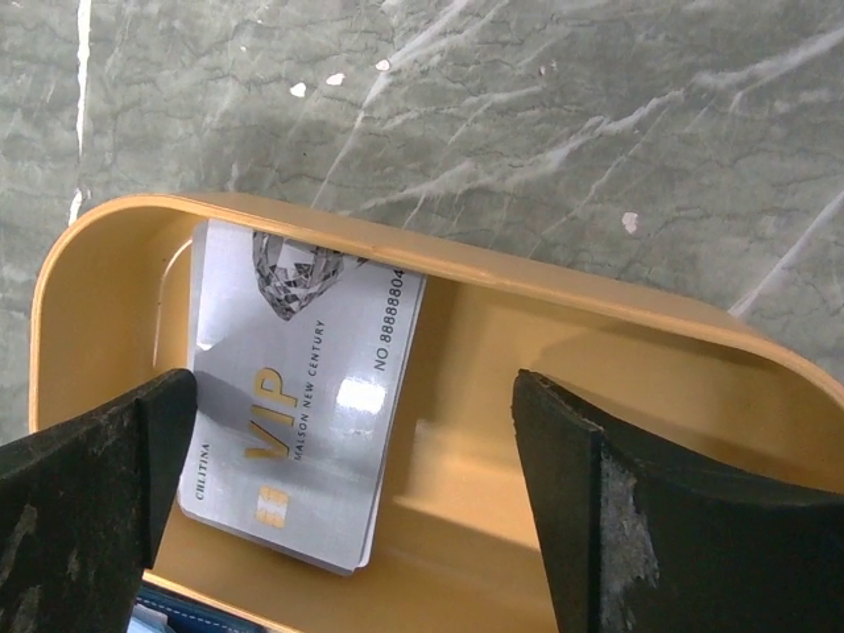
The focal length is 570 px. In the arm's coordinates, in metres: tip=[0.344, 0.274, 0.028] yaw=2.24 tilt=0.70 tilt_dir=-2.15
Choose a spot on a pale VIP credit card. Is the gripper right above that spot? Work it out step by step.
Pale VIP credit card: at (305, 310)
Spot straight below the gripper: (353, 385)
Offset right in the picture ≈ -0.009 m
Offset up in the picture ≈ 0.022 m
Picture right, in the arm's axes = (cos(yaw), sin(yaw)) = (cos(2.24), sin(2.24)) = (-0.620, 0.784)
Picture up, in the arm's axes = (-sin(yaw), cos(yaw)) = (-0.784, -0.620)
Move = offset right × picture right + offset up × picture up = -0.009 × (-0.620, 0.784) + 0.022 × (-0.784, -0.620) = (-0.012, -0.021) m
Target = tip + move = (0.344, 0.274) + (-0.012, -0.021) = (0.332, 0.253) m
Distance to move = √((-0.012)² + (-0.021)²) = 0.024 m
Lined up (within 0.02 m)? 0.024 ≥ 0.02, so no
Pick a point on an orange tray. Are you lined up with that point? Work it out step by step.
Orange tray: at (650, 352)
Spot straight below the gripper: (353, 385)
Offset right in the picture ≈ 0.073 m
Offset up in the picture ≈ 0.010 m
Picture right, in the arm's axes = (cos(yaw), sin(yaw)) = (cos(2.24), sin(2.24)) = (-0.620, 0.784)
Picture up, in the arm's axes = (-sin(yaw), cos(yaw)) = (-0.784, -0.620)
Move = offset right × picture right + offset up × picture up = 0.073 × (-0.620, 0.784) + 0.010 × (-0.784, -0.620) = (-0.053, 0.051) m
Target = tip + move = (0.344, 0.274) + (-0.053, 0.051) = (0.291, 0.325) m
Distance to move = √((-0.053)² + 0.051²) = 0.074 m
Lined up (within 0.02 m)? 0.074 ≥ 0.02, so no
